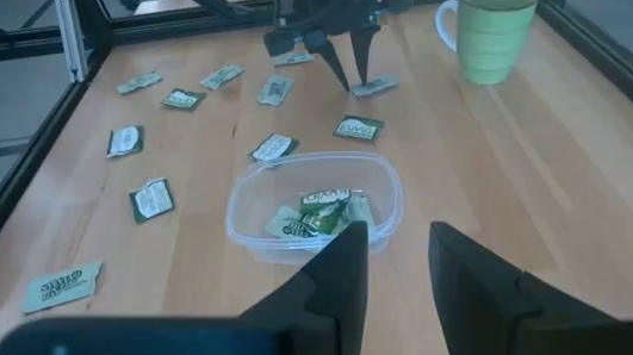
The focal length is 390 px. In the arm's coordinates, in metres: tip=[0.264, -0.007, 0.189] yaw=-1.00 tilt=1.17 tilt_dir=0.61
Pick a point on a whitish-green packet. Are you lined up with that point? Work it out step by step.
Whitish-green packet: at (68, 285)
Spot straight below the gripper: below the image
Gap right in the image ~ -0.281 m
Gap up in the image ~ 0.113 m
Image right, in the arm's axes = (cos(yaw), sin(yaw)) = (cos(-1.00), sin(-1.00)) = (0.540, -0.841)
Image up, in the arm's axes = (-sin(yaw), cos(yaw)) = (0.841, 0.540)
Move = gap right * image right + gap up * image up = -0.281 * (0.540, -0.841) + 0.113 * (0.841, 0.540) = (-0.057, 0.297) m
Goal = tip + move = (0.264, -0.007) + (-0.057, 0.297) = (0.207, 0.290) m
Distance to move = sqrt((-0.057)**2 + 0.297**2) = 0.302 m
Lined up (within 0.02 m)? 0.302 >= 0.02, so no
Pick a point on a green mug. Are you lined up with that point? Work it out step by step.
Green mug: at (495, 7)
Spot straight below the gripper: below the image
Gap right in the image ~ 0.133 m
Gap up in the image ~ 0.383 m
Image right, in the arm's axes = (cos(yaw), sin(yaw)) = (cos(-1.00), sin(-1.00)) = (0.540, -0.841)
Image up, in the arm's axes = (-sin(yaw), cos(yaw)) = (0.841, 0.540)
Move = gap right * image right + gap up * image up = 0.133 * (0.540, -0.841) + 0.383 * (0.841, 0.540) = (0.394, 0.095) m
Goal = tip + move = (0.264, -0.007) + (0.394, 0.095) = (0.658, 0.088) m
Distance to move = sqrt(0.394**2 + 0.095**2) = 0.405 m
Lined up (within 0.02 m)? 0.405 >= 0.02, so no
